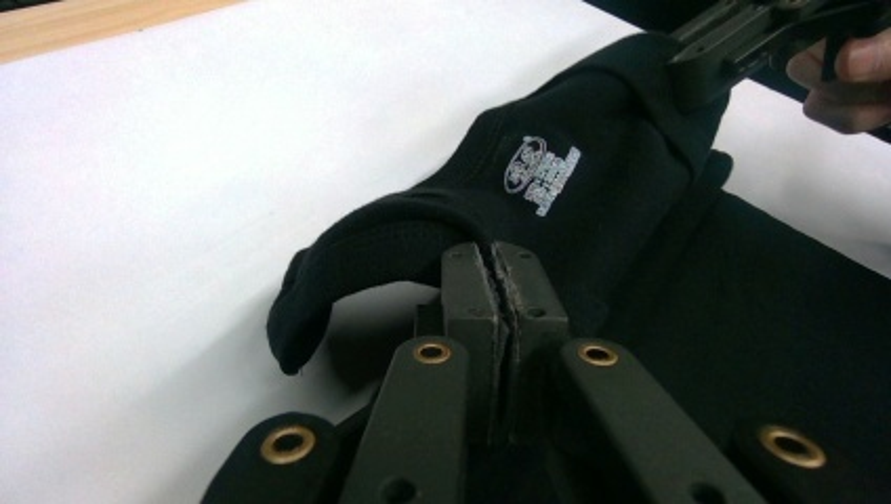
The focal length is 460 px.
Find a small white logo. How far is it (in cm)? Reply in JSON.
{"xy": [539, 173], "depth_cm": 17.6}
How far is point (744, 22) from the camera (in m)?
0.170
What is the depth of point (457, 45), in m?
0.380
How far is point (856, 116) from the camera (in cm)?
22.0
